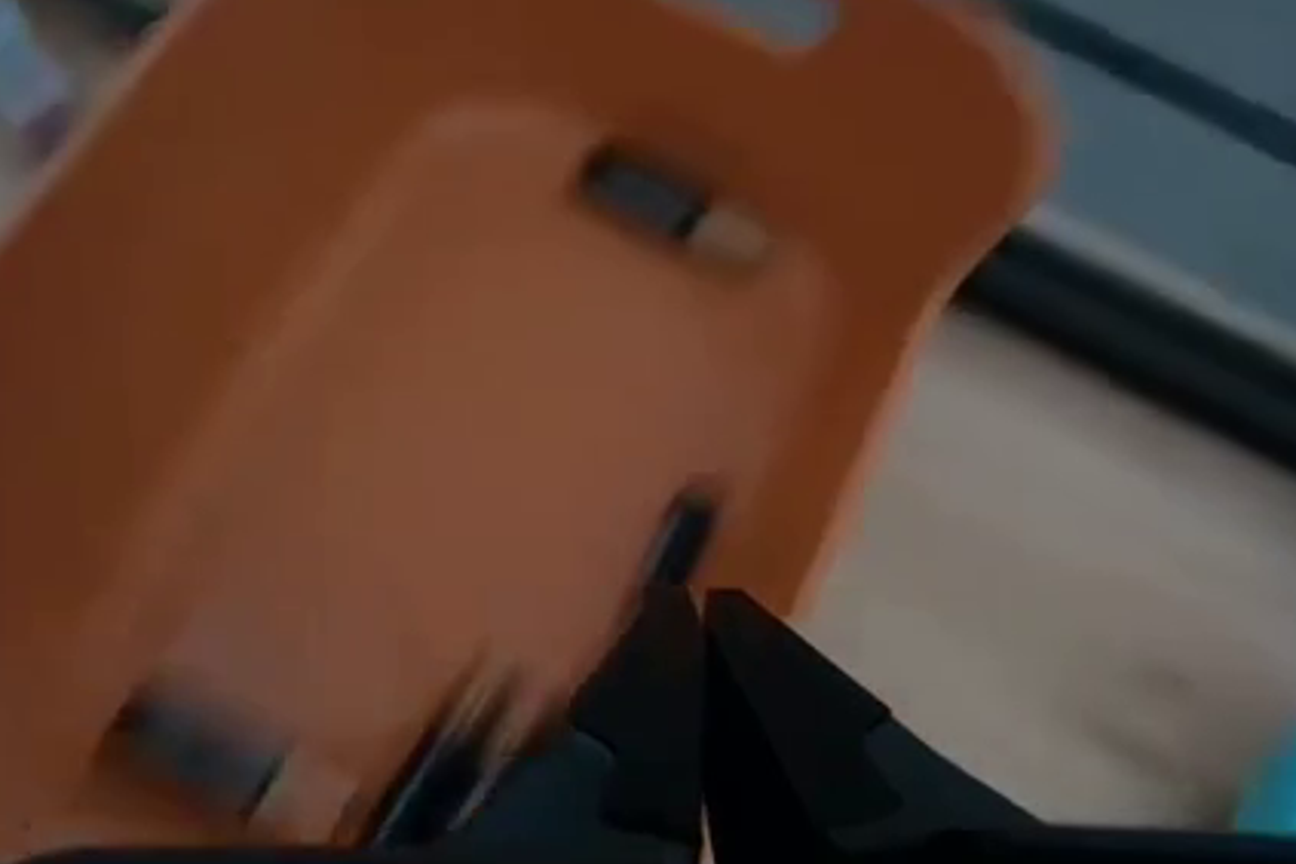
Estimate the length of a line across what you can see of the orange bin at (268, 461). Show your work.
Real size ~ 13.7 cm
Edge pixels: (84, 138), (638, 573)
Size in pixels = sqrt((638 - 84)**2 + (573 - 138)**2) = 704 px
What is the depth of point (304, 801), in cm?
20.3
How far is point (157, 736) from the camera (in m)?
0.20
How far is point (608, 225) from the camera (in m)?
0.25
